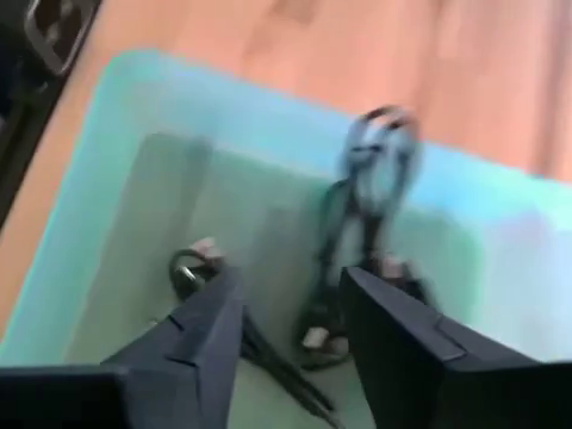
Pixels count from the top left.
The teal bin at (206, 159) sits 9.1 in from the camera.
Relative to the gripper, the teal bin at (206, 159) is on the left.
